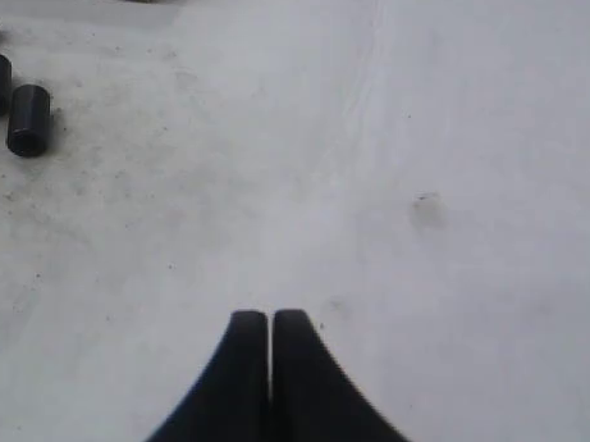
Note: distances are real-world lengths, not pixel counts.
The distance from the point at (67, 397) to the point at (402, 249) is 0.141 m.
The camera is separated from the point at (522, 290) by 0.254 m.
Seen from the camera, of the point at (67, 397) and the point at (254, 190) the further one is the point at (254, 190).
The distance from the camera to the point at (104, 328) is 0.238 m.
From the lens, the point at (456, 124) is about 0.315 m away.
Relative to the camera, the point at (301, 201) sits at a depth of 0.280 m.
